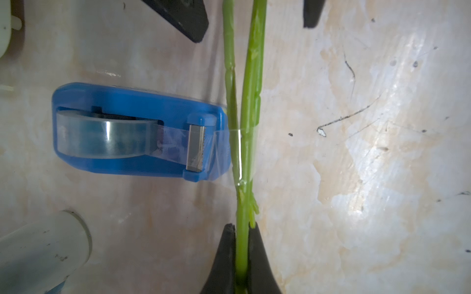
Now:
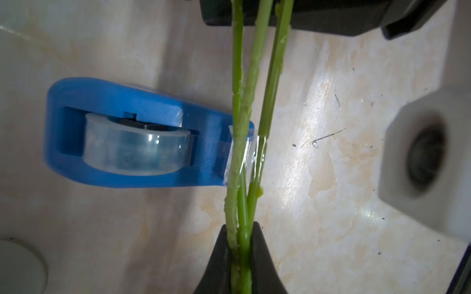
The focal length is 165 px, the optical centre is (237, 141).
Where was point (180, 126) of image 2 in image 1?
[145, 116]
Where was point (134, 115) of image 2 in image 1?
[99, 108]
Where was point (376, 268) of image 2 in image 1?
out of view
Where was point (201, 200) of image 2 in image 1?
[193, 196]
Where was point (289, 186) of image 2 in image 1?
[288, 185]
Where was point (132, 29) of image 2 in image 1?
[129, 42]
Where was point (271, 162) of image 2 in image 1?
[263, 156]
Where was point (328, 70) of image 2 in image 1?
[330, 32]
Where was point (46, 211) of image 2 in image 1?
[88, 193]
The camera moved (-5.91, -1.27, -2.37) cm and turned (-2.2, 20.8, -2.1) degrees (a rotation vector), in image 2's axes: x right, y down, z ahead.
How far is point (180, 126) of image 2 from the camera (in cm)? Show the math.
Match in image 1: (145, 116)
Lens distortion: small
Without the rotation = (145, 116) rotated by (2.2, -20.8, 2.1) degrees = (41, 93)
Disparity in x = 41 - 180 = -139 px
Pixels from centre = 41 - 237 = -196 px
Depth = (focal length × move right - pixels from centre × move ahead) / disparity = (165 × (-5.91) - (-196) × (-2.37)) / (-139) = (-975.15 - 464.52) / (-139) = -1439.67 / (-139) = 10.4 cm
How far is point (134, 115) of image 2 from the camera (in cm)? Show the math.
Match in image 1: (99, 108)
Lens distortion: small
Without the rotation = (99, 108) rotated by (2.2, -20.8, 2.1) degrees = (-58, 71)
Disparity in x = -58 - 134 = -192 px
Pixels from centre = -58 - 237 = -295 px
Depth = (focal length × move right - pixels from centre × move ahead) / disparity = (165 × (-5.91) - (-295) × (-2.37)) / (-192) = (-975.15 - 699.15) / (-192) = -1674.3 / (-192) = 8.7 cm
